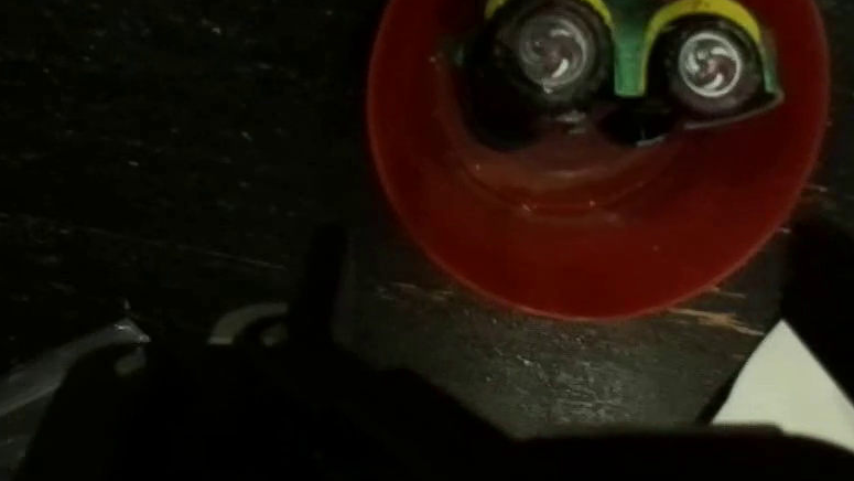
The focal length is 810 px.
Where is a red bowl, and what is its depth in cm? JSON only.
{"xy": [577, 246], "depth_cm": 24.9}
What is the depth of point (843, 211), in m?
0.26
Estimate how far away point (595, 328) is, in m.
0.27
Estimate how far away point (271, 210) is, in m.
0.27
